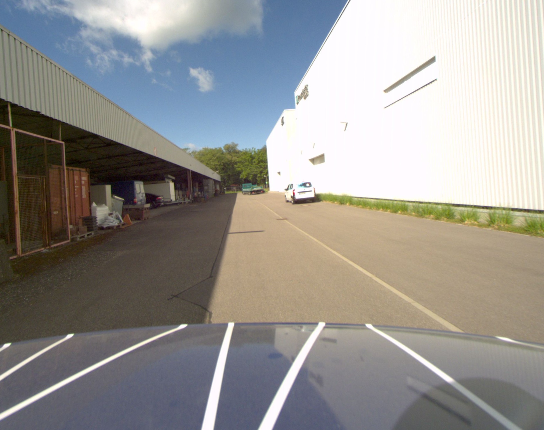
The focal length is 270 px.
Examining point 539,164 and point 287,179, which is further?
point 287,179

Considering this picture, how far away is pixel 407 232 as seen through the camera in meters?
9.06

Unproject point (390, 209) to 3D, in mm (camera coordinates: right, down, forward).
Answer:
(4933, -317, 12443)

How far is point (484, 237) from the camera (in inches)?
304

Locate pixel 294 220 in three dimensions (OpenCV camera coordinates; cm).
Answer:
(96, 23, 1353)

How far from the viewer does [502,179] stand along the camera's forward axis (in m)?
10.3

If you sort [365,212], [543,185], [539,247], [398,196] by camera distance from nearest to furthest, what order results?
[539,247] → [543,185] → [365,212] → [398,196]

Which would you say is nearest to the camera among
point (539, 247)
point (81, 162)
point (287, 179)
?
point (539, 247)

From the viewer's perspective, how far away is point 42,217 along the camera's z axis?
21.7 feet

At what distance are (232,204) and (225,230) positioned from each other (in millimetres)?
14997

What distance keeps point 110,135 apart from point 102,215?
3501 millimetres

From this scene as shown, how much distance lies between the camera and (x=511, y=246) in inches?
267

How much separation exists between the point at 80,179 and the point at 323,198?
16.4 metres

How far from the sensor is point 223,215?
15811 millimetres

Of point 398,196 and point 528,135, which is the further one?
point 398,196

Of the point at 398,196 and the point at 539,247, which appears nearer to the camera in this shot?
the point at 539,247

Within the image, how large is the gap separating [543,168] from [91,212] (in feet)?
50.6

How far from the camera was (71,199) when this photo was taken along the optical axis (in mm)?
8975

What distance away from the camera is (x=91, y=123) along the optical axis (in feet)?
29.1

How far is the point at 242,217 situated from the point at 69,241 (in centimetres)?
853

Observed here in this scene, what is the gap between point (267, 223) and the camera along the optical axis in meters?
12.9

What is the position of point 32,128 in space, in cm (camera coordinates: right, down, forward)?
(-1181, -422, 1127)

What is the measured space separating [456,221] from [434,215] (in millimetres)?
918
